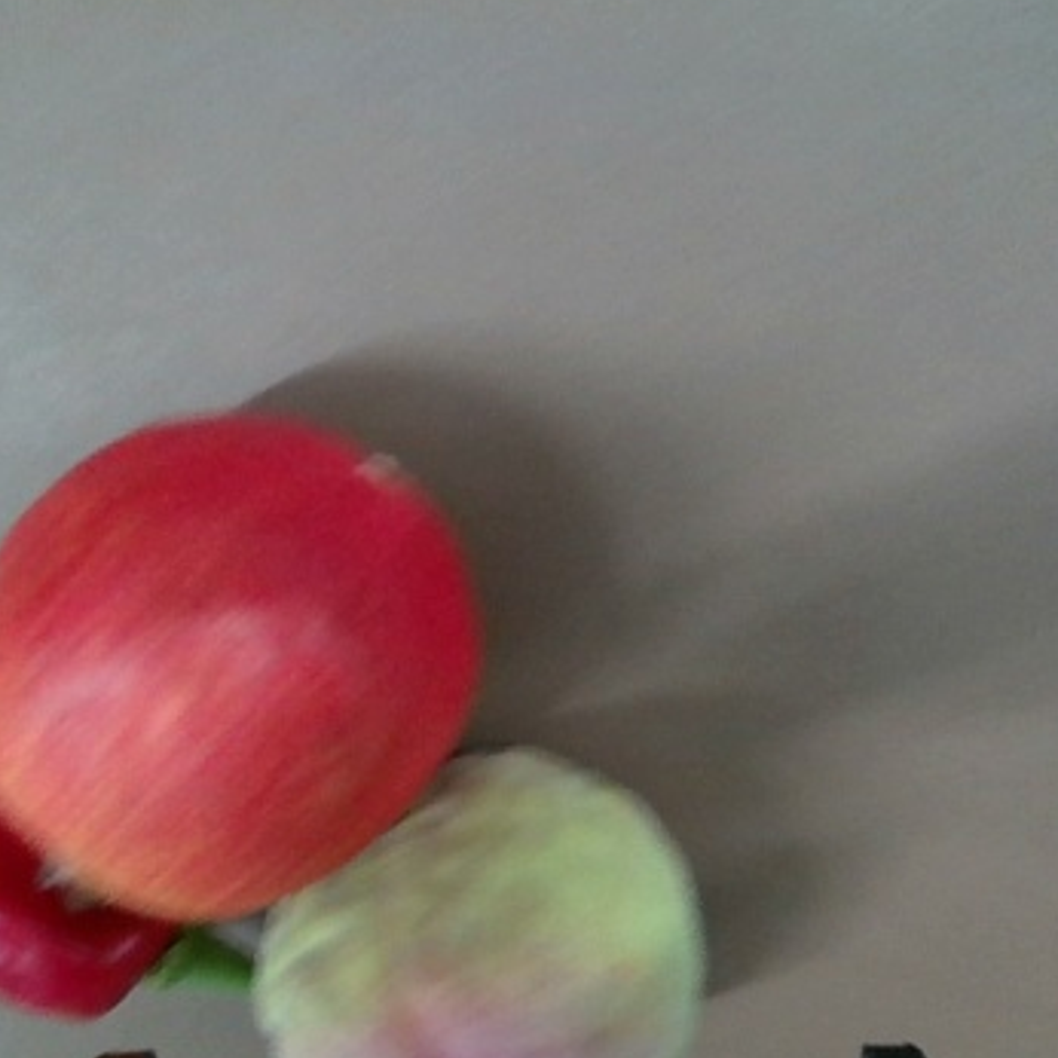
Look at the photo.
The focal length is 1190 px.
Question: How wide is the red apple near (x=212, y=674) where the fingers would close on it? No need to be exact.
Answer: 3 inches.

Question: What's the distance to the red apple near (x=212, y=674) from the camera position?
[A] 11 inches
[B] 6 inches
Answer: [B]

